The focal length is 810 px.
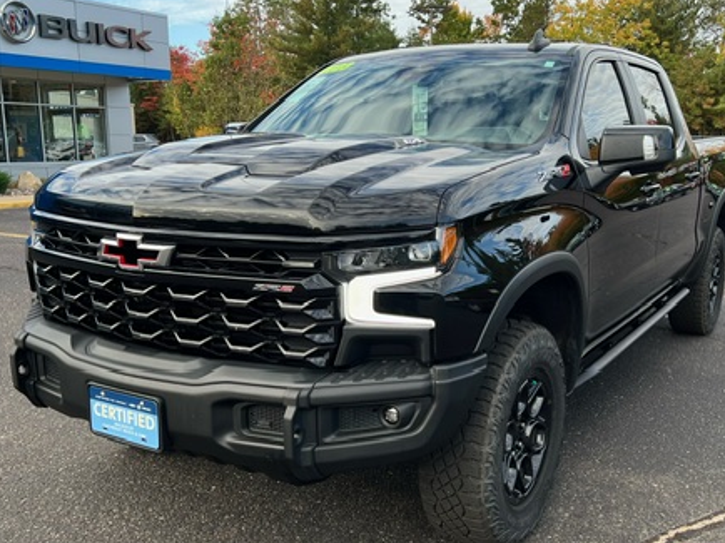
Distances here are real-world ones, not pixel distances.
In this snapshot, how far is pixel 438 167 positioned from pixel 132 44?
2433cm

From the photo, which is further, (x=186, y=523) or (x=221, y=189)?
(x=186, y=523)

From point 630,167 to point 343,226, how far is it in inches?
70.0

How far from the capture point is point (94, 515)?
3.15m

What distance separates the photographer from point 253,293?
245 cm

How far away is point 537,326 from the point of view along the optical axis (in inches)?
113

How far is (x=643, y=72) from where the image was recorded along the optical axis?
480 cm

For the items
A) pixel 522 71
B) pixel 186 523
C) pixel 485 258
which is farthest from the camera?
pixel 522 71

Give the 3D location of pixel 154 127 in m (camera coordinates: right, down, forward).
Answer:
(-15.26, -10.54, 60.62)

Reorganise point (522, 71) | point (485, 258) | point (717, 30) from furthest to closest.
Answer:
1. point (717, 30)
2. point (522, 71)
3. point (485, 258)

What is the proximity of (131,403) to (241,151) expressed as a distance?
108 cm

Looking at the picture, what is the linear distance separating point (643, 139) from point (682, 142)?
6.15 ft

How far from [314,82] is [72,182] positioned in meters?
1.77

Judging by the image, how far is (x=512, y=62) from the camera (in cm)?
383

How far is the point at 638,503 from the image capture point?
3.22m

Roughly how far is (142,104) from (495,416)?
193 ft

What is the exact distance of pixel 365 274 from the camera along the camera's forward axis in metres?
2.38

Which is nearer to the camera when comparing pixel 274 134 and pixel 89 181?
pixel 89 181

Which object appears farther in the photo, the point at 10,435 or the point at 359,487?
the point at 10,435

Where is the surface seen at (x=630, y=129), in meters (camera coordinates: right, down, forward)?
(1.08, -0.57, 3.24)

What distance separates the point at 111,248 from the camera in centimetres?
269

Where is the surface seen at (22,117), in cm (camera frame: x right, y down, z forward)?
(-965, -436, 2359)

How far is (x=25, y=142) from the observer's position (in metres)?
23.8
